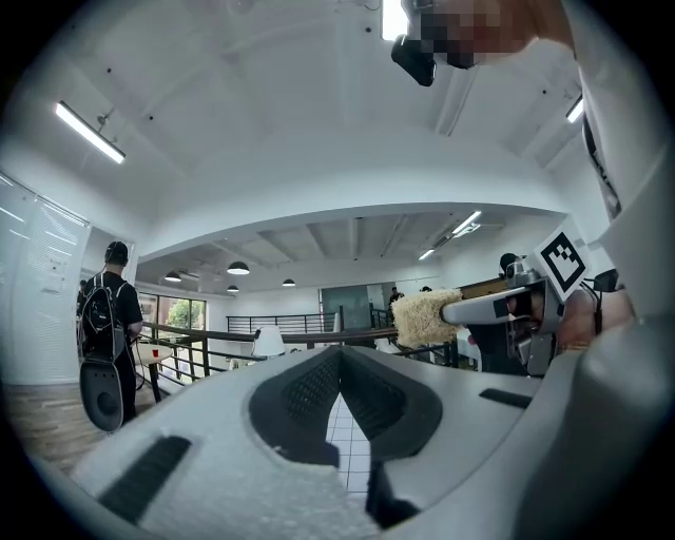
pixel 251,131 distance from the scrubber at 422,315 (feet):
10
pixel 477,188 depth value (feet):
5
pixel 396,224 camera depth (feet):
15
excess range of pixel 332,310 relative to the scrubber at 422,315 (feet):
20
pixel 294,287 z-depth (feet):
21
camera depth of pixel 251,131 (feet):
6
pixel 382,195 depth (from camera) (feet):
5
